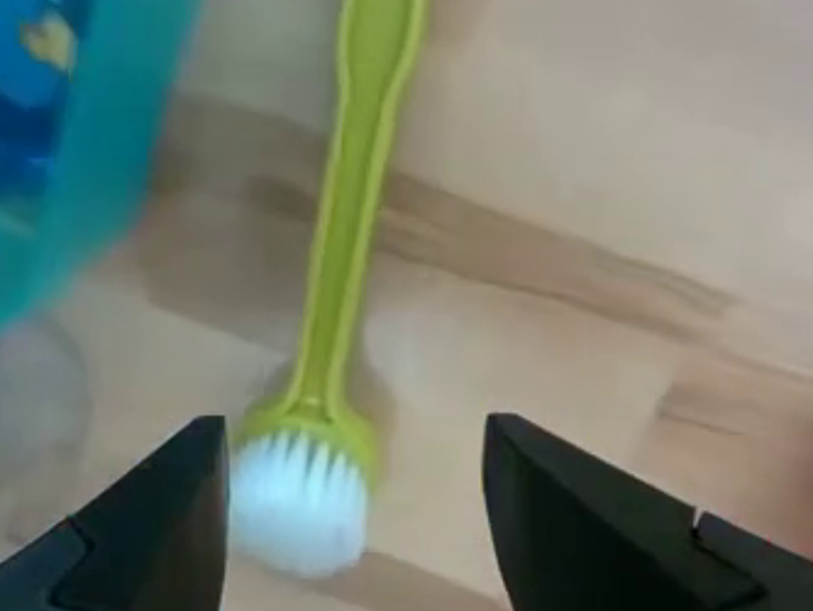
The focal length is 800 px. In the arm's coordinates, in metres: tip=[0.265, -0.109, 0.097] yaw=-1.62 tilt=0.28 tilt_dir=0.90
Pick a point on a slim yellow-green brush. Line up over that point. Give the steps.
Slim yellow-green brush: at (340, 255)
Spot straight below the gripper: (430, 316)
Error right in the image ≈ -0.021 m
Error up in the image ≈ 0.018 m
Image right, in the arm's axes = (cos(yaw), sin(yaw)) = (cos(-1.62), sin(-1.62)) = (-0.049, -0.999)
Image up, in the arm's axes = (-sin(yaw), cos(yaw)) = (0.999, -0.049)
Move = error right * image right + error up * image up = -0.021 * (-0.049, -0.999) + 0.018 * (0.999, -0.049) = (0.019, 0.020) m
Goal = tip + move = (0.265, -0.109) + (0.019, 0.020) = (0.284, -0.089) m
Distance to move = sqrt(0.019^2 + 0.020^2) = 0.028 m
Lined up already (within 0.02 m)? 0.028 >= 0.02, so no
